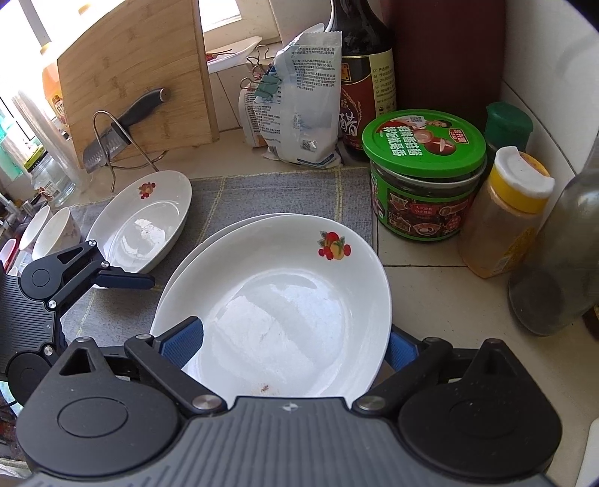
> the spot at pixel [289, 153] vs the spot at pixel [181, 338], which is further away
the spot at pixel [289, 153]
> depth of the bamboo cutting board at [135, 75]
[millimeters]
approx. 277 mm
